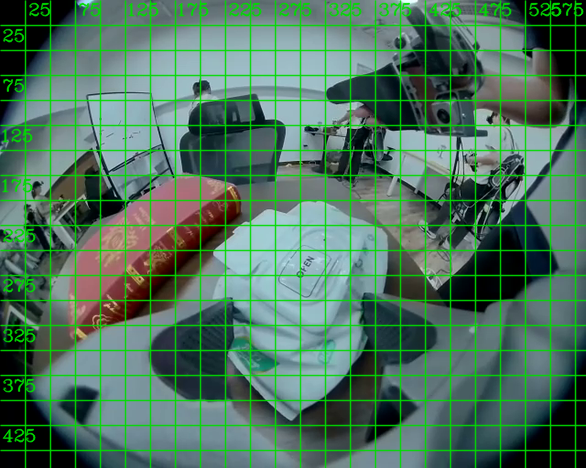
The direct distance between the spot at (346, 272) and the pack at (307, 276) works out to 3 centimetres.
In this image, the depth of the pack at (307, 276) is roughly 10 centimetres.
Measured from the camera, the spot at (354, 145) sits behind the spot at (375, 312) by 179 centimetres.
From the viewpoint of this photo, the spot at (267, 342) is 7 centimetres away.
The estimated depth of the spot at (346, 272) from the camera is 10 centimetres.
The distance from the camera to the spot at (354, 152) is 192 centimetres.
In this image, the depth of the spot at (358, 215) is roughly 23 centimetres.
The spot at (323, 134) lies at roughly 204 centimetres from the camera.
